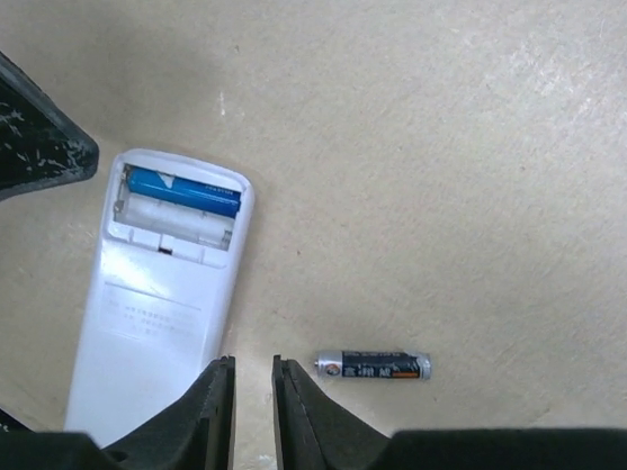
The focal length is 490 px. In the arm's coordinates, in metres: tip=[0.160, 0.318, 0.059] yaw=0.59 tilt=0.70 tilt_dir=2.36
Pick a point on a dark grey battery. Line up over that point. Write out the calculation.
Dark grey battery: at (346, 363)
Going straight down, the gripper lands at: (275, 324)
Gap right in the image ≈ 0.027 m
Gap up in the image ≈ -0.012 m
Image right, in the arm's axes = (cos(yaw), sin(yaw)) = (cos(0.59), sin(0.59)) = (0.831, 0.556)
Image up, in the arm's axes = (-sin(yaw), cos(yaw)) = (-0.556, 0.831)
Move = gap right · image right + gap up · image up = 0.027 · (0.831, 0.556) + (-0.012) · (-0.556, 0.831) = (0.029, 0.005) m
New position = tip + move = (0.160, 0.318) + (0.029, 0.005) = (0.189, 0.323) m
Distance to move = √(0.029² + 0.005²) = 0.029 m
Lined up to begin with (within 0.02 m)? 0.029 ≥ 0.02, so no
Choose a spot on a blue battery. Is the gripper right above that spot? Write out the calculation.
Blue battery: at (197, 195)
Going straight down, the gripper lands at: (275, 324)
Gap right in the image ≈ -0.027 m
Gap up in the image ≈ 0.050 m
Image right, in the arm's axes = (cos(yaw), sin(yaw)) = (cos(0.59), sin(0.59)) = (0.831, 0.556)
Image up, in the arm's axes = (-sin(yaw), cos(yaw)) = (-0.556, 0.831)
Move = gap right · image right + gap up · image up = -0.027 · (0.831, 0.556) + 0.050 · (-0.556, 0.831) = (-0.050, 0.027) m
New position = tip + move = (0.160, 0.318) + (-0.050, 0.027) = (0.110, 0.345) m
Distance to move = √((-0.050)² + 0.027²) = 0.057 m
Lined up (within 0.02 m)? 0.057 ≥ 0.02, so no
